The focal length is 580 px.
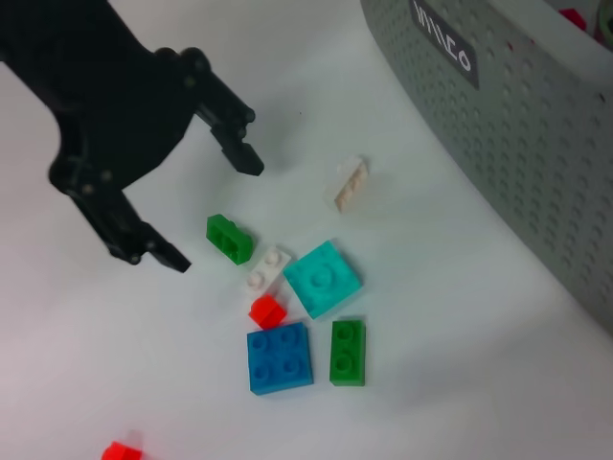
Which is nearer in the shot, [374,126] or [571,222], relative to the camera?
[571,222]

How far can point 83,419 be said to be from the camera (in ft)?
1.069

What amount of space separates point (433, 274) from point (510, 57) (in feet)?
0.441

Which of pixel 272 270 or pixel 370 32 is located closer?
pixel 272 270

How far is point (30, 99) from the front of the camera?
48.0 cm

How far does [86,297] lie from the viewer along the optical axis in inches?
14.40

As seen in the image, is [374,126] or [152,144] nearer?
[152,144]

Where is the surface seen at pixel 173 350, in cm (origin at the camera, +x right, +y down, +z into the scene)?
(-7.9, 6.6, 33.0)

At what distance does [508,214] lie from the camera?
0.283m

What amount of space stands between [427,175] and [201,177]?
149 millimetres

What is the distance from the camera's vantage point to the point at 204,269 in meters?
0.349

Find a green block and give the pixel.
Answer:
(231, 239)

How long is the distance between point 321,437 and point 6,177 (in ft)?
1.045

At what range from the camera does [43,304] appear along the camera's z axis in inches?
14.71

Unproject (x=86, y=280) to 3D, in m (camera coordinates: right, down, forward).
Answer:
(-0.144, 0.030, 0.372)

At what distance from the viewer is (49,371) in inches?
13.70

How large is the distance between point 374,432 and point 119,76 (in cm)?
19.6

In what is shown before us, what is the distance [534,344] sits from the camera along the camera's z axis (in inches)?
10.75
